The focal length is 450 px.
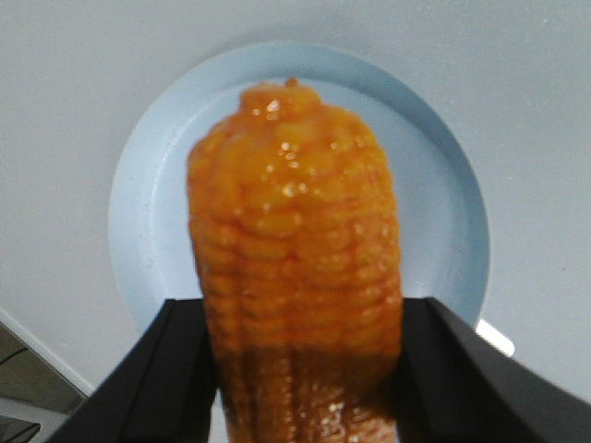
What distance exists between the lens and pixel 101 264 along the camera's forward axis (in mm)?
268

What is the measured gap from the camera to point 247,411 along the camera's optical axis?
9.1 centimetres

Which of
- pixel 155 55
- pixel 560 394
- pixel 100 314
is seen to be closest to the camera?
pixel 560 394

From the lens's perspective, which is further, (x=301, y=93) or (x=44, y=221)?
(x=44, y=221)

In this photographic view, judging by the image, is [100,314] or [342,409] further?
[100,314]

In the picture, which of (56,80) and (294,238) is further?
(56,80)

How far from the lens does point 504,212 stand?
0.655 ft

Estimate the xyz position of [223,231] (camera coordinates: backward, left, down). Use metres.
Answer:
(-0.084, 0.013, 0.004)

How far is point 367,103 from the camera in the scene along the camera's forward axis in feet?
0.68

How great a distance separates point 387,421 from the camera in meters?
0.10

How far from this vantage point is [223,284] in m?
0.09

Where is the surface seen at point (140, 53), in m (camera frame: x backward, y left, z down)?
(-0.241, 0.080, -0.083)

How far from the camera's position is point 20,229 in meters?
0.28

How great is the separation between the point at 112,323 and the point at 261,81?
0.550 feet

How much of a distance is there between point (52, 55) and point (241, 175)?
0.751 feet

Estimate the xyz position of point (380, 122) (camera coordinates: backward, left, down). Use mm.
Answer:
(-208, -40, -40)

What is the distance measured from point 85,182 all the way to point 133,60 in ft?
0.25

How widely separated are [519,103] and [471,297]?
0.09 metres

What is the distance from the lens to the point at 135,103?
0.810 feet

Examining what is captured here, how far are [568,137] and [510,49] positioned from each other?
0.143ft

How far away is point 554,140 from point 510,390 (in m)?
0.15

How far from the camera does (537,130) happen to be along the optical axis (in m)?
0.19

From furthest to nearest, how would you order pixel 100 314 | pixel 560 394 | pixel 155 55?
pixel 100 314 → pixel 155 55 → pixel 560 394
